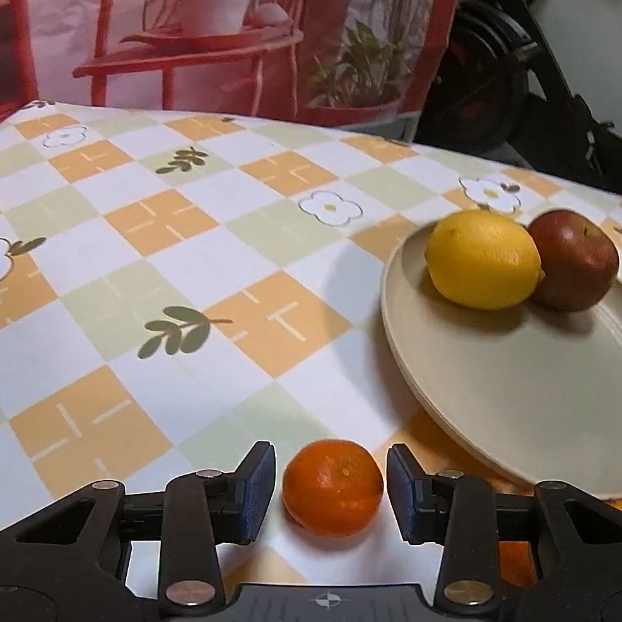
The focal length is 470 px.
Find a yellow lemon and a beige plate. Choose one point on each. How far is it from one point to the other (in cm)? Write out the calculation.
Yellow lemon: at (484, 262), depth ≈ 23.2 cm
Beige plate: at (582, 399), depth ≈ 23.4 cm
Offset in the image plane ≈ 9.5 cm
Depth offset = 23.4 - 23.2 = 0.2 cm
Distance = √(offset in the image plane² + depth offset²) = √(9.5² + 0.2²) = 9.5 cm
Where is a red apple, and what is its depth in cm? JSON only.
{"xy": [578, 256], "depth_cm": 24.1}
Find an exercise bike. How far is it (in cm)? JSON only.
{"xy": [481, 102], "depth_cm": 117.4}
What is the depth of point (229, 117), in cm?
40.3
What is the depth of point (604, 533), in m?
0.07
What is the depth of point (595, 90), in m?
1.13
